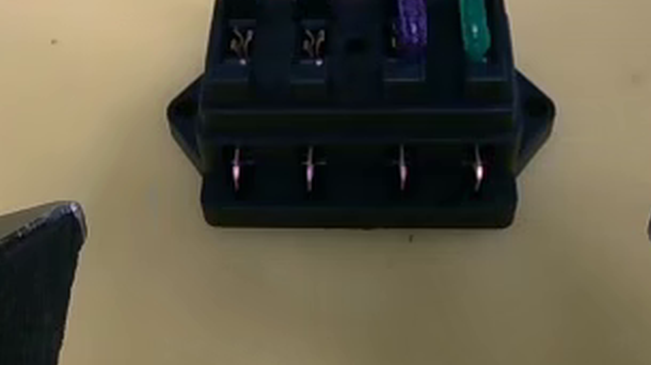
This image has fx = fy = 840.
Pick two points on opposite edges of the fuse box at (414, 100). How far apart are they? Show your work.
Physical size ~ 7.7 cm
Edge pixels: (173, 100), (549, 100)
Apparent size = 549 - 173 = 376 px
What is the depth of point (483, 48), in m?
0.150
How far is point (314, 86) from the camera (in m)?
0.149
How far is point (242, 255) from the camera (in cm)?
16.0
